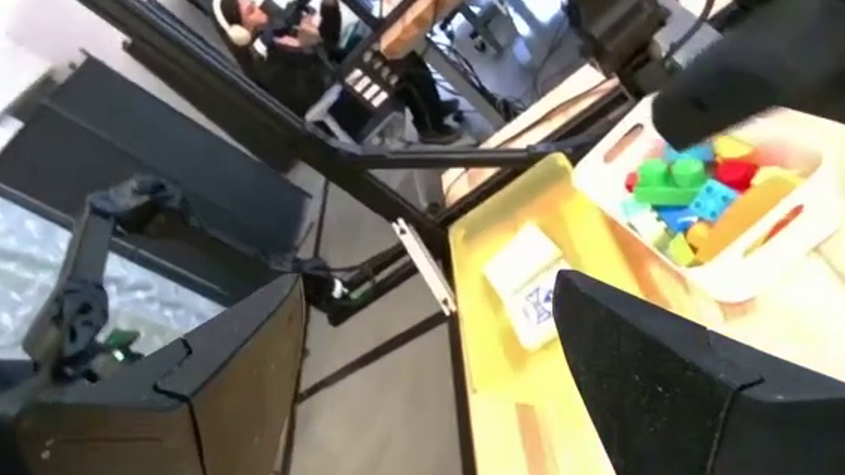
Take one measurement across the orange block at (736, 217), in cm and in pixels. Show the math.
True size ≈ 8.9 cm
Edge pixels: (695, 254), (783, 178)
Size in pixels = sqrt((783 - 695)^2 + (254 - 178)^2) = 116 px
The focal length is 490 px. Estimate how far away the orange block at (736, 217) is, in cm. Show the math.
Distance from the camera = focal length * true size / size in pixels = 490 * 8.9 / 116 = 37.6 cm
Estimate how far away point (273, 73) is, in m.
1.94
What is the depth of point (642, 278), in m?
0.50
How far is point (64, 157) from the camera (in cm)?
264.2
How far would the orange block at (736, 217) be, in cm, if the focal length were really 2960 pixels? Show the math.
Distance from the camera = focal length * true size / size in pixels = 2960 * 8.9 / 116 = 227.1 cm
